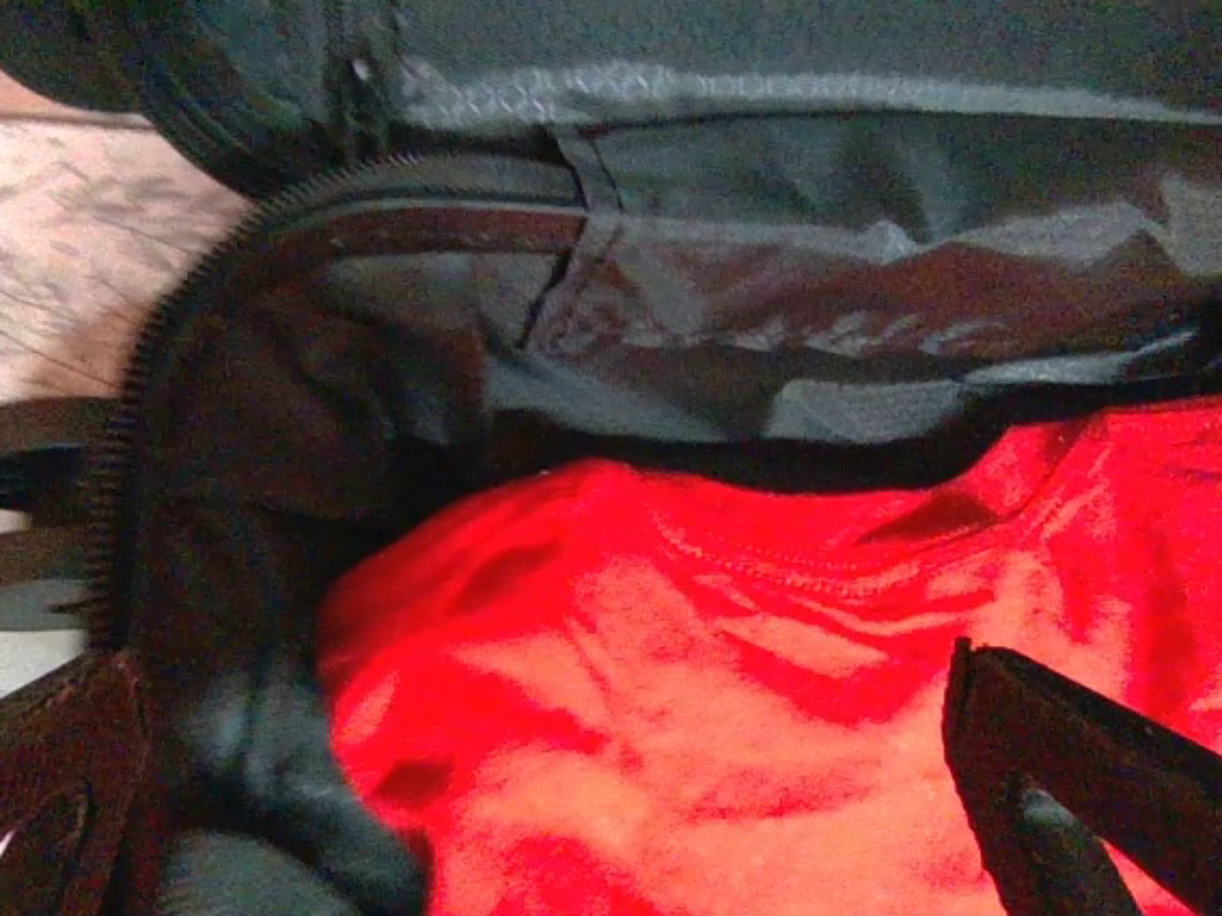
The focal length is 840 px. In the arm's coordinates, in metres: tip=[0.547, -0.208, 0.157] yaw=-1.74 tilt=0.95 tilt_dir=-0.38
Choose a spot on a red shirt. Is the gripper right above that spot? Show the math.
Red shirt: pixel (748, 708)
Going straight down, the gripper lands at: (446, 741)
Gap right in the image ≈ 0.070 m
Gap up in the image ≈ 0.009 m
Image right, in the arm's axes = (cos(yaw), sin(yaw)) = (cos(-1.74), sin(-1.74)) = (-0.168, -0.986)
Image up, in the arm's axes = (-sin(yaw), cos(yaw)) = (0.986, -0.168)
Move = gap right × image right + gap up × image up = 0.070 × (-0.168, -0.986) + 0.009 × (0.986, -0.168) = (-0.003, -0.071) m
Goal = tip + move = (0.547, -0.208) + (-0.003, -0.071) = (0.544, -0.279) m
Length of the move = √((-0.003)² + (-0.071)²) = 0.071 m
Lined up (within 0.02 m)? 0.071 ≥ 0.02, so no
